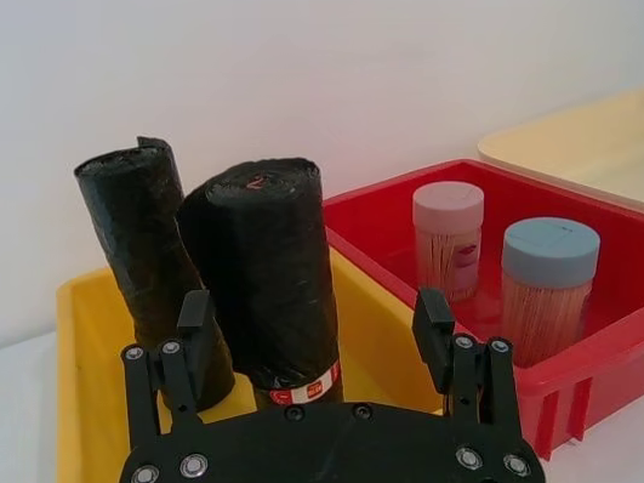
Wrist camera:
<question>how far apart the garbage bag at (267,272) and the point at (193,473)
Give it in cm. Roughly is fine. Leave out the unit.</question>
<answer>9</answer>
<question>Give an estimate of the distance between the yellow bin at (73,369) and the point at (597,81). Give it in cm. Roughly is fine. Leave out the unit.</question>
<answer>68</answer>
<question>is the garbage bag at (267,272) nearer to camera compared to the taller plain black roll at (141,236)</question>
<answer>Yes</answer>
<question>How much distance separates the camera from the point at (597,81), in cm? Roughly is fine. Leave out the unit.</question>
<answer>63</answer>
